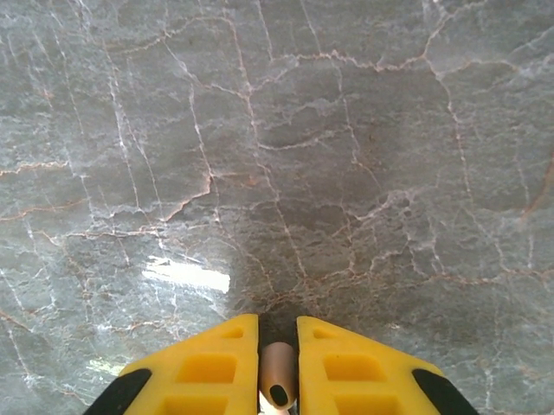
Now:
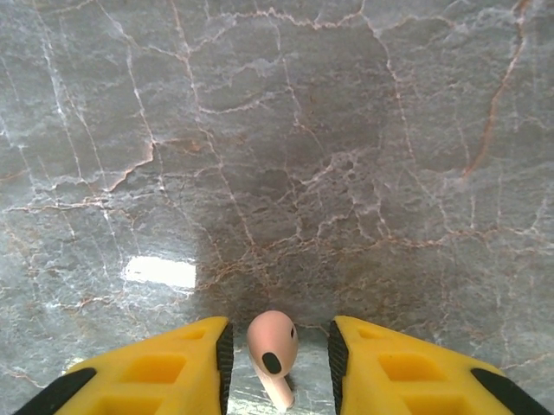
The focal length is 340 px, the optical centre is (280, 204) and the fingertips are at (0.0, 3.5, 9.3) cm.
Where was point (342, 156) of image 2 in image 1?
[398, 193]
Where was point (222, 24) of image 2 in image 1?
[285, 65]
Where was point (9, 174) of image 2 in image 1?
[69, 202]
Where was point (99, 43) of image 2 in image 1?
[163, 81]
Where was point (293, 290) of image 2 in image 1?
[343, 321]
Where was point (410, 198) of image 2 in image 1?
[466, 236]
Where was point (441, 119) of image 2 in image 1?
[501, 160]
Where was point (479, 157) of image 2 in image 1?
[540, 198]
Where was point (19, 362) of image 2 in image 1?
[69, 380]
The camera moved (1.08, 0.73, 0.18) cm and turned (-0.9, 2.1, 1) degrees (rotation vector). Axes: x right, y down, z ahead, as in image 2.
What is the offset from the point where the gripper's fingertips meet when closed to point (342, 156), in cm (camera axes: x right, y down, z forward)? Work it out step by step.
In image 1: (398, 193)
Lens distortion: small
Without the rotation = (398, 193) rotated by (0.9, -2.1, -1) degrees = (384, 186)
Disparity in x = 384 - 342 = 42 px
Pixels from centre = 384 - 280 = 104 px
Depth = (focal length × move right - pixels from centre × move ahead) / disparity = (340 × 1.08 - 104 × 0.18) / 42 = (367.2 - 18.72) / 42 = 348.48 / 42 = 8.3 cm
Right of the camera = (x - centre x) × depth / focal length = (342 - 280) × 8.3 / 340 = 1.5 cm
Down from the camera = (y - centre y) × depth / focal length = (156 - 204) × 8.3 / 340 = -1.2 cm
Offset = (right, down, depth) - fingertips = (1.5, -1.2, 8.3) - (0.0, 3.5, 9.3) = (1.5, -4.7, -1.0) cm
Is that point where the fingertips would close? no
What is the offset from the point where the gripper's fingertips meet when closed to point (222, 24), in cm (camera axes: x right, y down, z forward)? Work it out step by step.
In image 1: (285, 65)
Lens distortion: small
Without the rotation = (285, 65) rotated by (0.9, -2.1, -1) degrees = (270, 59)
Disparity in x = 270 - 222 = 48 px
Pixels from centre = 270 - 280 = -10 px
Depth = (focal length × move right - pixels from centre × move ahead) / disparity = (340 × 1.08 - (-10) × 0.18) / 48 = (367.2 - (-1.8)) / 48 = 369 / 48 = 7.7 cm
Right of the camera = (x - centre x) × depth / focal length = (222 - 280) × 7.7 / 340 = -1.3 cm
Down from the camera = (y - centre y) × depth / focal length = (24 - 204) × 7.7 / 340 = -4.1 cm
Offset = (right, down, depth) - fingertips = (-1.3, -4.1, 7.7) - (0.0, 3.5, 9.3) = (-1.3, -7.6, -1.6) cm
Is that point where the fingertips would close? no
